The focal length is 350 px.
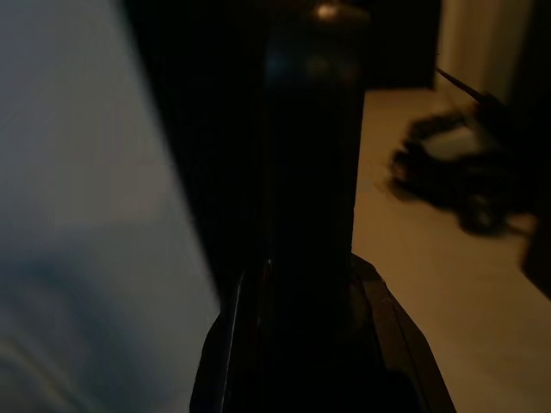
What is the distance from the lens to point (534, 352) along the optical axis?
0.807 m

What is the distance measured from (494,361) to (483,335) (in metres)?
0.057

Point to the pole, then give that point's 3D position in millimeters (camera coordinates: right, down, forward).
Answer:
[310,155], at (5, -7, 55)

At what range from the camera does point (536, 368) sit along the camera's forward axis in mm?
791

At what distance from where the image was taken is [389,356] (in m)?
0.066

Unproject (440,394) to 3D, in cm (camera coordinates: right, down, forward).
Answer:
(2.9, 3.4, 6.1)

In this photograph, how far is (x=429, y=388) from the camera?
6.2cm

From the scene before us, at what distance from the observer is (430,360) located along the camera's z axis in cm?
6.7

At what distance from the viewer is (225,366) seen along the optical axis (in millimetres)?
65

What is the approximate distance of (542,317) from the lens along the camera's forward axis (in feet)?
2.773

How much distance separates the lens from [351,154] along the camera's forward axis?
0.056 metres

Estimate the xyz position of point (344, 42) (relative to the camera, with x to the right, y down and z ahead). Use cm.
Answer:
(1.0, -2.3, 4.9)

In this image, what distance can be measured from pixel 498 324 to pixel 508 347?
0.168 feet
